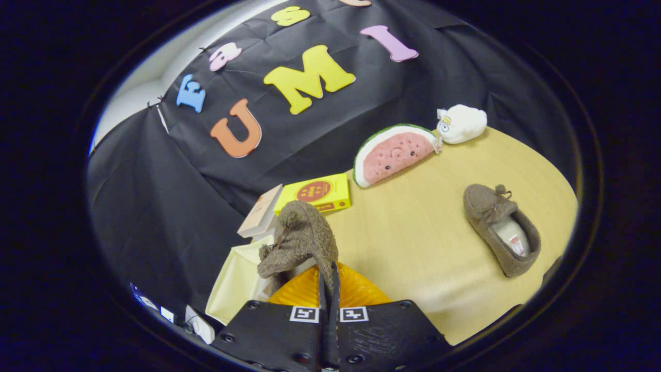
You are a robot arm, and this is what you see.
Tell me which of the watermelon-slice plush at (393,152) and point (418,204) is more distant from the lens.
the watermelon-slice plush at (393,152)
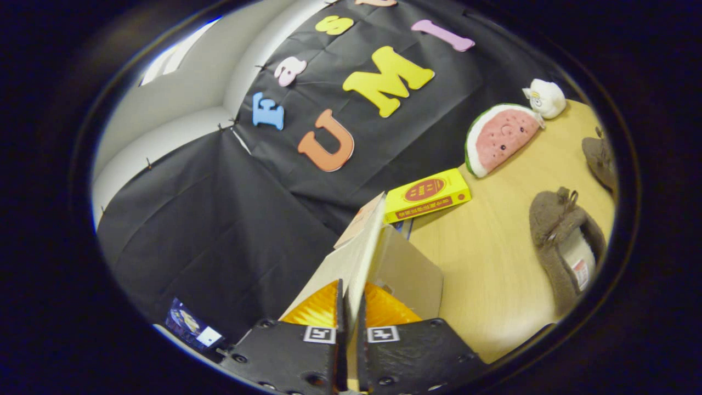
Tell me which of the table at (493,264) and point (412,171) is more distant from the lens.
point (412,171)
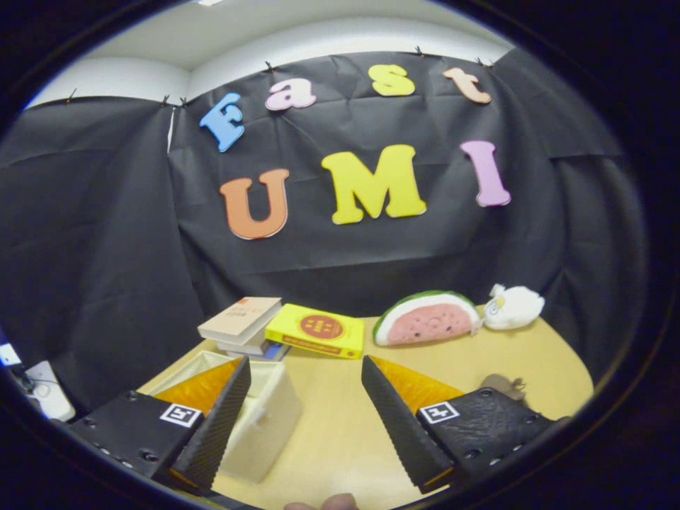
Tell me which of the watermelon-slice plush at (427,320) and point (256,315) is more distant from the lens.
point (256,315)
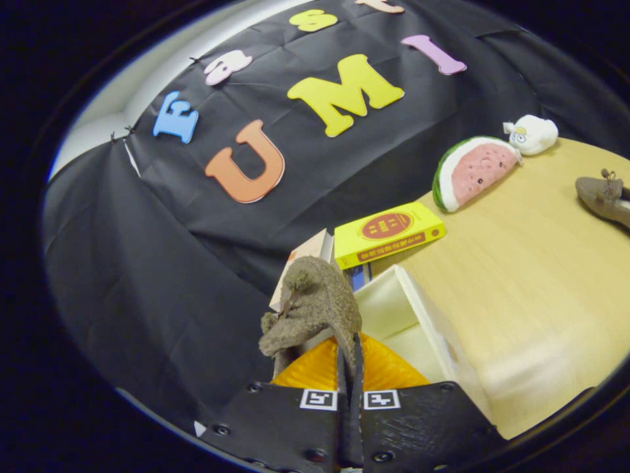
Tell me which of point (232,147) and the storage box at (420,315) is more distant from the lens.
point (232,147)
